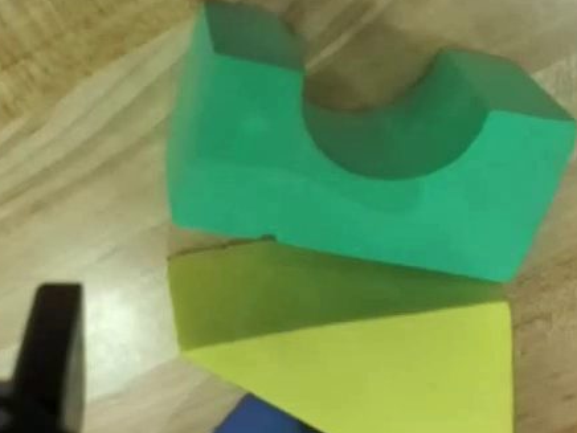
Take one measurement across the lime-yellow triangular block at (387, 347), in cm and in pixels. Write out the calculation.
Real size ≈ 7.8 cm
Endpoints: (211, 250), (512, 416)
Size in the image = √((512 - 211)² + (416 - 250)²) = 344 px
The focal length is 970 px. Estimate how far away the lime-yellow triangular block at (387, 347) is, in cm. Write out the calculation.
Distance = focal length · real size / size in the image = 970 · 7.8 / 344 = 22.0 cm
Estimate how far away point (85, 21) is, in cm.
21.2
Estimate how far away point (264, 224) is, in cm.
19.4
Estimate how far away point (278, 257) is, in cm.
22.7
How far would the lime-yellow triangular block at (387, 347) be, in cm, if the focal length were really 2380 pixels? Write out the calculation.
Distance = focal length · real size / size in the image = 2380 · 7.8 / 344 = 54.0 cm
